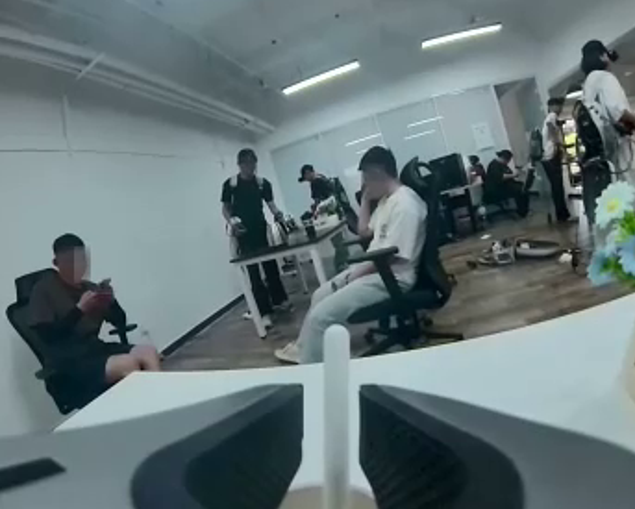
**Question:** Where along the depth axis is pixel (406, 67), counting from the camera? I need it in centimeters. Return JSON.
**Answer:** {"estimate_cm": 415.9}

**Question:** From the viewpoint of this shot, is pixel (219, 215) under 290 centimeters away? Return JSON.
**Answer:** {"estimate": false}

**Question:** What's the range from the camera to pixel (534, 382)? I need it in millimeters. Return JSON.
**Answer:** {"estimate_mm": 232}

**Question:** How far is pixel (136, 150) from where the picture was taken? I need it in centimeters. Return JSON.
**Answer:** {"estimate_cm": 274.0}

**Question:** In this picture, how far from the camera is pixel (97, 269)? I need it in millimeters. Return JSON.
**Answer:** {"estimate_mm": 2146}

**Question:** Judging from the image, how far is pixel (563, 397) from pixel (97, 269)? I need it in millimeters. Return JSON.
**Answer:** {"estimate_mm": 2933}

